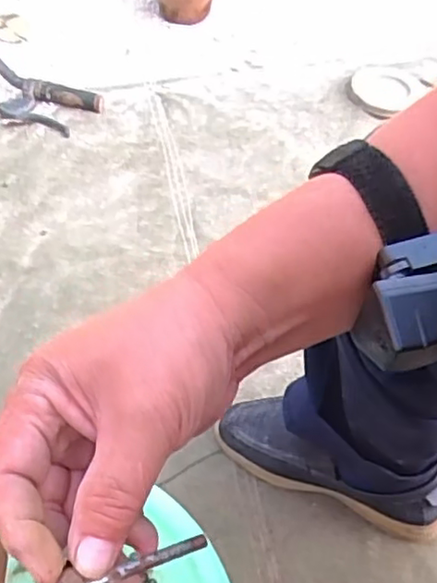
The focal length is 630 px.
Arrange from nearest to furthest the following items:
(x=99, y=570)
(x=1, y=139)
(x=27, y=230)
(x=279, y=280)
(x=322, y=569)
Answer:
1. (x=99, y=570)
2. (x=279, y=280)
3. (x=322, y=569)
4. (x=27, y=230)
5. (x=1, y=139)

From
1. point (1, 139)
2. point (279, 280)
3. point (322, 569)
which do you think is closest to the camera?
point (279, 280)

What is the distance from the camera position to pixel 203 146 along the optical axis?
1.06 m

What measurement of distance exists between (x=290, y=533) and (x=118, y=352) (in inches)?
21.10

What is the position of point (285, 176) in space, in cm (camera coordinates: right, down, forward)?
(10.2, -18.0, 102.0)

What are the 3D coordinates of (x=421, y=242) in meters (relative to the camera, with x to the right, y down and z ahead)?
(0.082, -0.019, 0.268)

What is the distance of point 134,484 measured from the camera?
22.1 cm

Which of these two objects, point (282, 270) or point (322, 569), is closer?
point (282, 270)

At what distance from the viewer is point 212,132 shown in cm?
108.3

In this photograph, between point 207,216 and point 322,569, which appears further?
point 207,216

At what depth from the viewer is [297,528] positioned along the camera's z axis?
0.70 meters

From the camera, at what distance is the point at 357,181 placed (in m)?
0.28

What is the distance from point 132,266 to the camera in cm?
88.8

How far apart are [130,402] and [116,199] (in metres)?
0.79

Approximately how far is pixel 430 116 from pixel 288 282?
94 mm

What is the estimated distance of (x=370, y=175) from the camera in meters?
0.28

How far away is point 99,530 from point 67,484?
0.04 m

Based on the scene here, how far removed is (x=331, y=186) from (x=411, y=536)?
1.775 feet

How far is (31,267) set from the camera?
2.895 ft

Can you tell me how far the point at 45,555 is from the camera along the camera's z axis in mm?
214

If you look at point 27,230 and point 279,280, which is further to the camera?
point 27,230

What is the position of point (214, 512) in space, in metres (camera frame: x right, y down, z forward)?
(-0.004, 0.253, 0.706)

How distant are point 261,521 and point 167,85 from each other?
2.558ft
